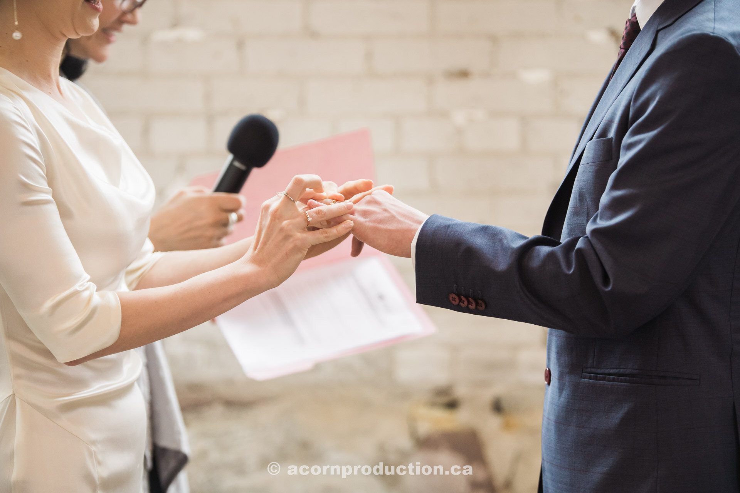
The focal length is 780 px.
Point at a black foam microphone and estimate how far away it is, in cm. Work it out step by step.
Location: (247, 151)
Edge pixels: (224, 191), (267, 118)
Size in pixels = sqrt((267 - 224)**2 + (191 - 118)**2) = 85 px
Actual size ~ 13.5 cm
Distance = focal length * actual size / size in pixels = 780 * 13.5 / 85 = 123.9 cm
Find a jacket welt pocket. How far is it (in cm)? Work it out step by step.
Location: (638, 377)
Edge pixels: (581, 374), (698, 380)
Size in pixels = sqrt((698 - 581)**2 + (380 - 374)**2) = 117 px
Actual size ~ 14.1 cm
Distance = focal length * actual size / size in pixels = 780 * 14.1 / 117 = 94.0 cm
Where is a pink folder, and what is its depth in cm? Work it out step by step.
Location: (336, 170)
Edge pixels: (294, 148), (369, 349)
Size in pixels = sqrt((369 - 294)**2 + (349 - 148)**2) = 215 px
Actual size ~ 37.7 cm
Distance = focal length * actual size / size in pixels = 780 * 37.7 / 215 = 136.8 cm
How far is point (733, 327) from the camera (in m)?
0.920
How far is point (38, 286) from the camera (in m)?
0.879
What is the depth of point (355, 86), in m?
1.874
